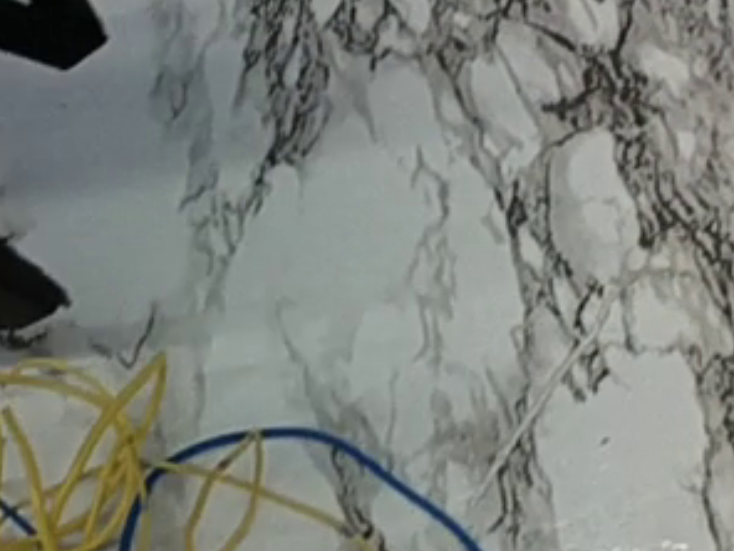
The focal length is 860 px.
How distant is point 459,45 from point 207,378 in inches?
4.26

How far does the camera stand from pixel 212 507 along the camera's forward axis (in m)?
0.181

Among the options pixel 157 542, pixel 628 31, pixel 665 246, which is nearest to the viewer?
pixel 157 542

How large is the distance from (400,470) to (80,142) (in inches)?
4.53

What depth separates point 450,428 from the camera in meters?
0.188

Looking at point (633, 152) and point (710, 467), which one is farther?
point (633, 152)

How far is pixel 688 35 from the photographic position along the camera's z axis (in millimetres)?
224

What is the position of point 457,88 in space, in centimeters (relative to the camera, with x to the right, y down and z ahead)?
(2.4, -4.8, 21.7)

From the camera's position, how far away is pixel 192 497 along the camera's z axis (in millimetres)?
182

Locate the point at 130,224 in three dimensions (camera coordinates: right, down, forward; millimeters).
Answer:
(-58, -12, 203)

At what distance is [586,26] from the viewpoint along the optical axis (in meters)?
0.224

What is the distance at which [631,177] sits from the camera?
0.686 ft

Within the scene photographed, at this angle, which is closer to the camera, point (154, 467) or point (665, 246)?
point (154, 467)

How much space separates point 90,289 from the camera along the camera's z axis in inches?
7.78

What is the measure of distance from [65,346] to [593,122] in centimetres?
14.3

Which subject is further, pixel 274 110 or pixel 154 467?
pixel 274 110

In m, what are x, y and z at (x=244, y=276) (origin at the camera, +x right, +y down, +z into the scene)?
(-0.029, 0.000, 0.199)

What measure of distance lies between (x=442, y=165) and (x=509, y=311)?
0.040 m

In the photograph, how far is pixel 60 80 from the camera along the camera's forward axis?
0.217 metres

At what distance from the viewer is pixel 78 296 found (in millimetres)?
197

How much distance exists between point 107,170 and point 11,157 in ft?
0.092

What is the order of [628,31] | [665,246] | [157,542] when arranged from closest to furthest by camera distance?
[157,542], [665,246], [628,31]

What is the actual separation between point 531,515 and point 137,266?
108mm
